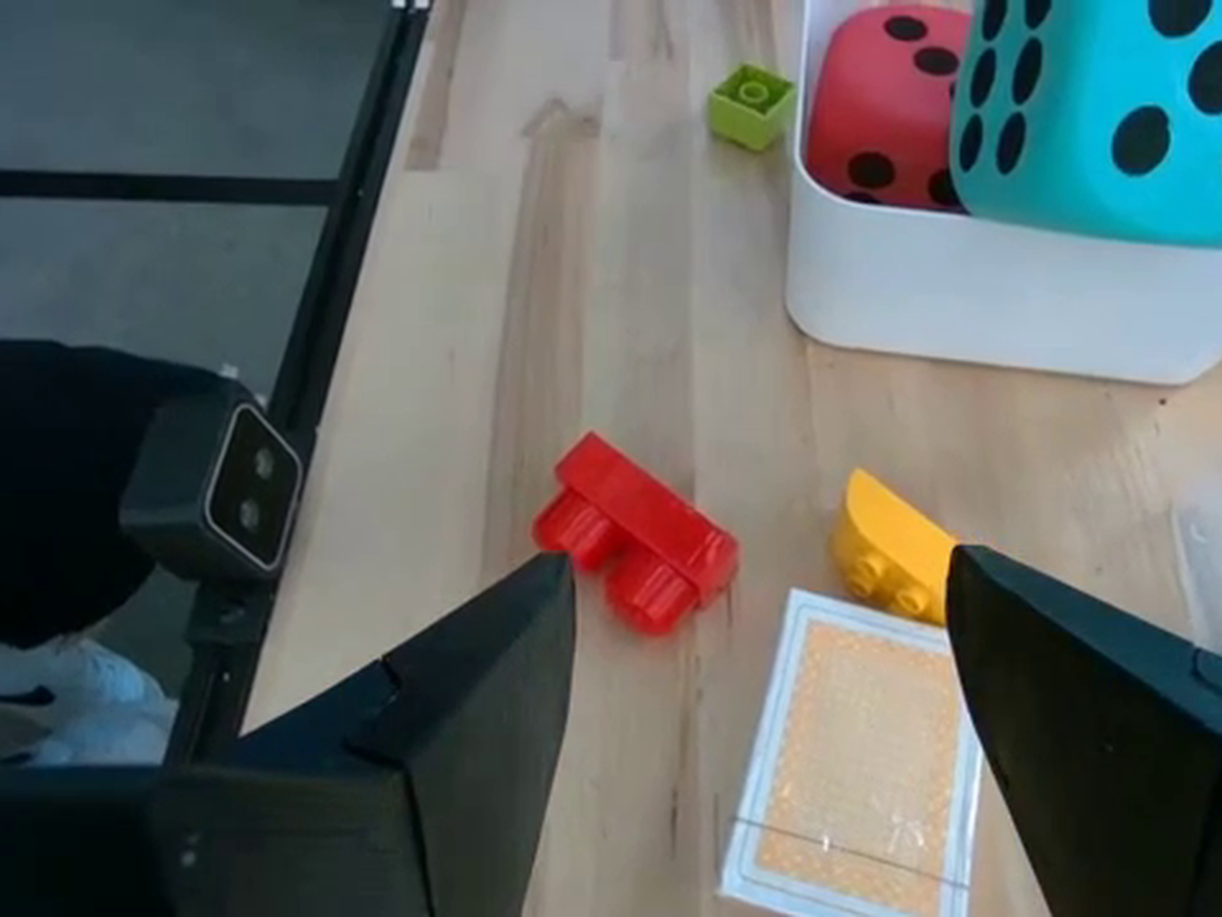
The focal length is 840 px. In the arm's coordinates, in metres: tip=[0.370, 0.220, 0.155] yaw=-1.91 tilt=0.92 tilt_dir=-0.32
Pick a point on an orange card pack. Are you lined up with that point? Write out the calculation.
Orange card pack: pixel (856, 750)
Where the gripper would land if lowered vertically: (752, 797)
Offset right in the picture ≈ 0.031 m
Offset up in the picture ≈ 0.013 m
Picture right, in the arm's axes = (cos(yaw), sin(yaw)) = (cos(-1.91), sin(-1.91)) = (-0.333, -0.943)
Picture up, in the arm's axes = (-sin(yaw), cos(yaw)) = (0.943, -0.333)
Move = offset right · picture right + offset up · picture up = 0.031 · (-0.333, -0.943) + 0.013 · (0.943, -0.333) = (0.002, -0.034) m
New position = tip + move = (0.370, 0.220) + (0.002, -0.034) = (0.372, 0.186) m
Length of the move = √(0.002² + (-0.034)²) = 0.034 m
Lined up (within 0.02 m)? 0.034 ≥ 0.02, so no
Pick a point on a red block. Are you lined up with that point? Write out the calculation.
Red block: pixel (635, 533)
Where the gripper would land if lowered vertically: (752, 797)
Offset right in the picture ≈ -0.034 m
Offset up in the picture ≈ 0.074 m
Picture right, in the arm's axes = (cos(yaw), sin(yaw)) = (cos(-1.91), sin(-1.91)) = (-0.333, -0.943)
Picture up, in the arm's axes = (-sin(yaw), cos(yaw)) = (0.943, -0.333)
Move = offset right · picture right + offset up · picture up = -0.034 · (-0.333, -0.943) + 0.074 · (0.943, -0.333) = (0.081, 0.007) m
New position = tip + move = (0.370, 0.220) + (0.081, 0.007) = (0.451, 0.227) m
Length of the move = √(0.081² + 0.007²) = 0.081 m
Lined up (within 0.02 m)? 0.081 ≥ 0.02, so no
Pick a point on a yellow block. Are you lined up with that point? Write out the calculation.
Yellow block: pixel (889, 541)
Where the gripper would land if lowered vertically: (752, 797)
Offset right in the picture ≈ 0.045 m
Offset up in the picture ≈ 0.074 m
Picture right, in the arm's axes = (cos(yaw), sin(yaw)) = (cos(-1.91), sin(-1.91)) = (-0.333, -0.943)
Picture up, in the arm's axes = (-sin(yaw), cos(yaw)) = (0.943, -0.333)
Move = offset right · picture right + offset up · picture up = 0.045 · (-0.333, -0.943) + 0.074 · (0.943, -0.333) = (0.055, -0.067) m
New position = tip + move = (0.370, 0.220) + (0.055, -0.067) = (0.425, 0.153) m
Length of the move = √(0.055² + (-0.067)²) = 0.087 m
Lined up (within 0.02 m)? 0.087 ≥ 0.02, so no
